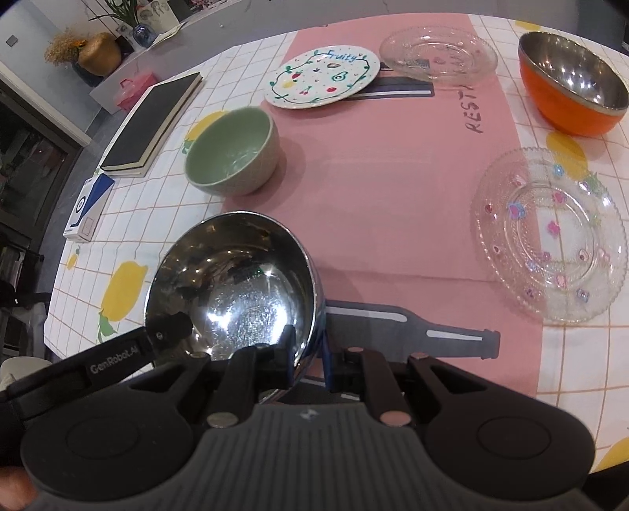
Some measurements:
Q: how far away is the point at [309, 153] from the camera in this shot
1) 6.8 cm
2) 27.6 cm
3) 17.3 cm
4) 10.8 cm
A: 2
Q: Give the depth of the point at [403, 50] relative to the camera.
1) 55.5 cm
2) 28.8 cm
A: 2
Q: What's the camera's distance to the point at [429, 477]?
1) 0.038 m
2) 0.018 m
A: 1
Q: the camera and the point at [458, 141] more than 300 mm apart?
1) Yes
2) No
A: 2
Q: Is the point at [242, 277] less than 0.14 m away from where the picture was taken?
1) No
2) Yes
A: 1
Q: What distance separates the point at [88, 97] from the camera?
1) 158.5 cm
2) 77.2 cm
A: 1
